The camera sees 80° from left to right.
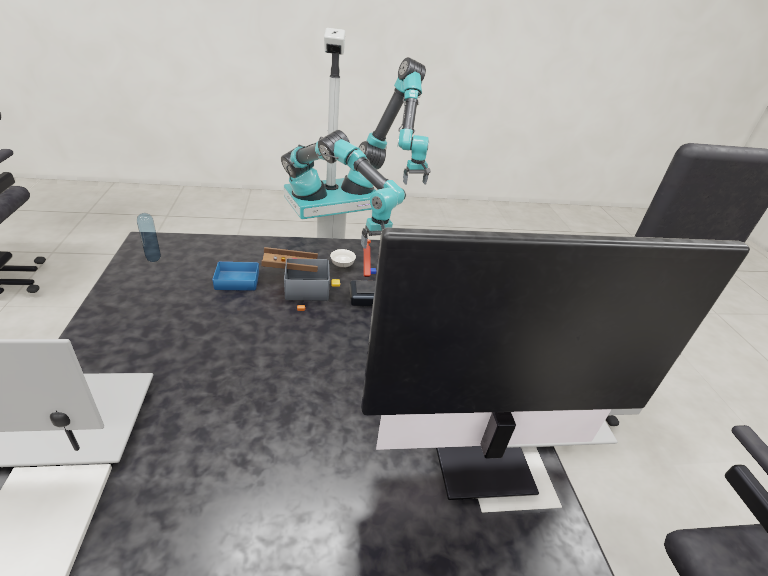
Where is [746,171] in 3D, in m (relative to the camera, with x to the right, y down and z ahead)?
(1.373, -0.441, 1.720)

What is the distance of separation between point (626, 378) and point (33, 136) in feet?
15.428

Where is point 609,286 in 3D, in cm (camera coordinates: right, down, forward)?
(43.9, -0.3, 88.4)

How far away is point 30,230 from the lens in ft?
11.011

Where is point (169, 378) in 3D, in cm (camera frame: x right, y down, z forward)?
(-66.1, 27.9, 140.1)

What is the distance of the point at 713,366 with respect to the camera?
9.569 ft

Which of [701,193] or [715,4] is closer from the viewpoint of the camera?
[701,193]

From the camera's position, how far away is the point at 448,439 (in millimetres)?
1192

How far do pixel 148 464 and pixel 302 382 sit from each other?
1.536 feet

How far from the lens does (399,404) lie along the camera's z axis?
102.6cm

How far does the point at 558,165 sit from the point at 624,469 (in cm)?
316.0

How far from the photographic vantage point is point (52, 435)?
1.176 metres

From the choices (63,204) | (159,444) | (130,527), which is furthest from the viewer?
(63,204)

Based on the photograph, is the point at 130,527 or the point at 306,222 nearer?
the point at 130,527

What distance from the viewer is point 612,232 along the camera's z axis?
14.286 feet

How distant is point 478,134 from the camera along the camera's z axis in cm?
423.4

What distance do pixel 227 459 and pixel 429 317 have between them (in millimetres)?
718

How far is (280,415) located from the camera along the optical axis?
1.333 metres

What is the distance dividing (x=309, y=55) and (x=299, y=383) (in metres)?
3.155

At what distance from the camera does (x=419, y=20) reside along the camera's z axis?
3.625 metres

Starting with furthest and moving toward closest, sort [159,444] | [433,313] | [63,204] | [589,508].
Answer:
1. [63,204]
2. [589,508]
3. [159,444]
4. [433,313]

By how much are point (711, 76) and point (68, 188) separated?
5832 millimetres
